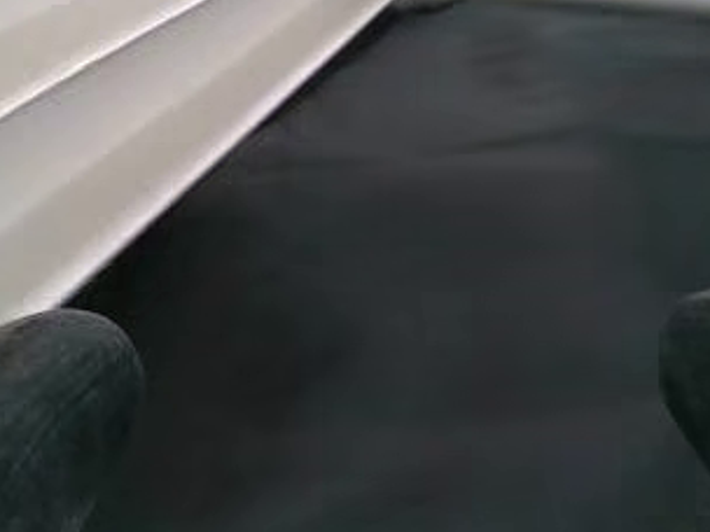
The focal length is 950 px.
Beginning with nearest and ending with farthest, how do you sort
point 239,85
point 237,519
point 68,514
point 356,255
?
point 68,514 → point 237,519 → point 356,255 → point 239,85

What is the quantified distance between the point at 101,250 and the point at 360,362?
0.272ft

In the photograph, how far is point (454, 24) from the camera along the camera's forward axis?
458 millimetres

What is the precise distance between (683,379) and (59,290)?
6.65 inches

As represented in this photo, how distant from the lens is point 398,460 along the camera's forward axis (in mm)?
176

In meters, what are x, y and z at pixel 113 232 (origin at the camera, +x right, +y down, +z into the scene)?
(-0.066, -0.009, 0.255)

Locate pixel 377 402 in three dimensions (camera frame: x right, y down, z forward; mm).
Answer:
(4, 27, 192)

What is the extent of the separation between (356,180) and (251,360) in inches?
3.96

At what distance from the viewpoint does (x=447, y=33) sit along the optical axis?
1.466 feet

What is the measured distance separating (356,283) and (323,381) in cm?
4.3

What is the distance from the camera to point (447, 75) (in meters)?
0.39

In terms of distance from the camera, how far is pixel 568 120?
13.42 inches

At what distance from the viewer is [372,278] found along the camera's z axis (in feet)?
0.78

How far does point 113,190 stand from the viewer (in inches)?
10.78

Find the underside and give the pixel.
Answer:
(45, 1)

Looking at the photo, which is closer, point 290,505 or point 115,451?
point 115,451

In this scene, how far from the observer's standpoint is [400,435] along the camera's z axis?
18.3 cm

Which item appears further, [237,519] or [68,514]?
[237,519]
